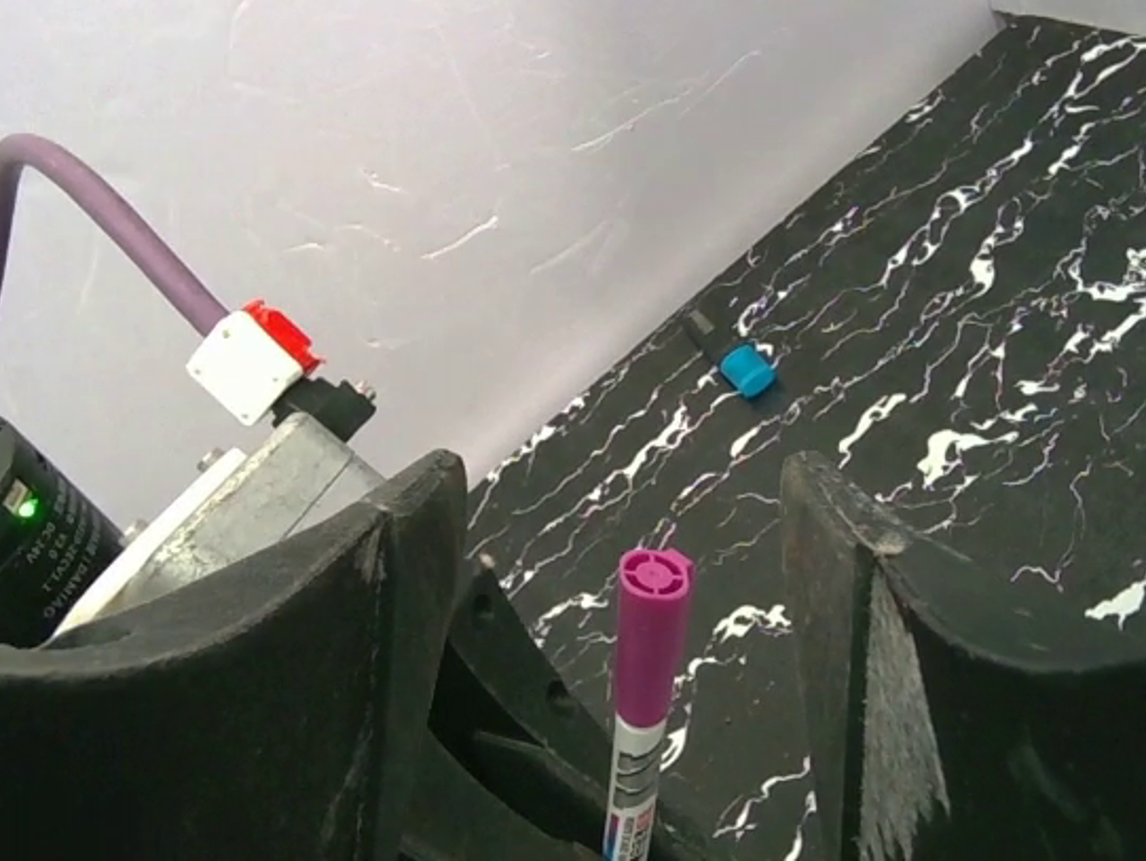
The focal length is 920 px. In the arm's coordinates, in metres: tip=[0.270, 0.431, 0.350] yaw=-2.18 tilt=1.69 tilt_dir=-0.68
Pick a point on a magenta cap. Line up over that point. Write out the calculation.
Magenta cap: pixel (635, 654)
Going straight down, the gripper lands: below the image
Error right in the image ≈ -0.011 m
Error up in the image ≈ -0.015 m (as if seen from straight overhead; perspective puts the point's pixel above the landing spot)
Image right, in the arm's axes = (cos(yaw), sin(yaw)) = (cos(-2.18), sin(-2.18)) = (-0.572, -0.820)
Image up, in the arm's axes = (-sin(yaw), cos(yaw)) = (0.820, -0.572)
Move = error right * image right + error up * image up = -0.011 * (-0.572, -0.820) + (-0.015) * (0.820, -0.572) = (-0.006, 0.018) m
New position = tip + move = (0.270, 0.431) + (-0.006, 0.018) = (0.264, 0.449) m
Length of the move = sqrt((-0.006)^2 + 0.018^2) = 0.019 m
Lined up before the move (within 0.02 m)? 0.019 < 0.02, so yes
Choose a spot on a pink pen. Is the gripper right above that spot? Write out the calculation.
Pink pen: pixel (635, 777)
Going straight down, the gripper lands: below the image
Error right in the image ≈ -0.033 m
Error up in the image ≈ -0.016 m (as if seen from straight overhead; perspective puts the point's pixel above the landing spot)
Image right, in the arm's axes = (cos(yaw), sin(yaw)) = (cos(-2.18), sin(-2.18)) = (-0.572, -0.820)
Image up, in the arm's axes = (-sin(yaw), cos(yaw)) = (0.820, -0.572)
Move = error right * image right + error up * image up = -0.033 * (-0.572, -0.820) + (-0.016) * (0.820, -0.572) = (0.006, 0.036) m
New position = tip + move = (0.270, 0.431) + (0.006, 0.036) = (0.276, 0.467) m
Length of the move = sqrt(0.006^2 + 0.036^2) = 0.036 m
Lined up (within 0.02 m)? 0.036 >= 0.02, so no
